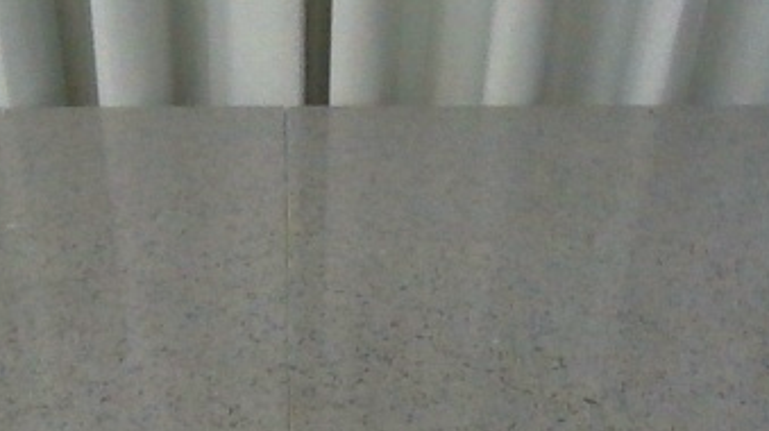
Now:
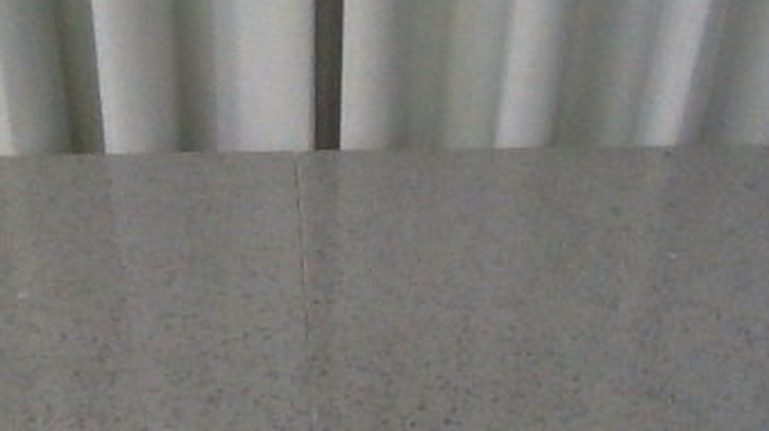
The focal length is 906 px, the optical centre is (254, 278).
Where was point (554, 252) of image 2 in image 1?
[534, 195]
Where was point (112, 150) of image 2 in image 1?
[105, 104]
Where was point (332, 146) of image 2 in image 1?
[321, 102]
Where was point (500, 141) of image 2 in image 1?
[487, 100]
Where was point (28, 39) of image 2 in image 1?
out of view
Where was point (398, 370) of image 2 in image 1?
[373, 293]
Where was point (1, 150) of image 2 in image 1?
out of view
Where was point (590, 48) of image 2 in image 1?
[576, 8]
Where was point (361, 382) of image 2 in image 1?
[337, 303]
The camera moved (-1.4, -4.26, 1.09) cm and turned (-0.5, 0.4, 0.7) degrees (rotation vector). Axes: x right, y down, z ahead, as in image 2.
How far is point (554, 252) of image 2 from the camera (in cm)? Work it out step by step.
Match in image 1: (534, 195)
Lens distortion: small
Corrected for the turn = (534, 195) rotated by (0.5, -0.4, -0.7) degrees = (526, 184)
Disparity in y = 184 − 252 = -68 px
Pixels from centre = 184 − 278 = -94 px
Depth = (focal length × move down − pixels from centre × move ahead) / disparity = (906 × (-4.26) − (-94) × 1.09) / (-68) = (-3859.56 − (-102.46)) / (-68) = -3757.1 / (-68) = 55.3 cm
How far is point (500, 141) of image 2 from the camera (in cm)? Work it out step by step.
Match in image 1: (487, 100)
Lens distortion: small
Corrected for the turn = (487, 100) rotated by (0.5, -0.4, -0.7) degrees = (478, 89)
Disparity in y = 89 − 141 = -52 px
Pixels from centre = 89 − 278 = -189 px
Depth = (focal length × move down − pixels from centre × move ahead) / disparity = (906 × (-4.26) − (-189) × 1.09) / (-52) = (-3859.56 − (-206.01)) / (-52) = -3653.55 / (-52) = 70.3 cm
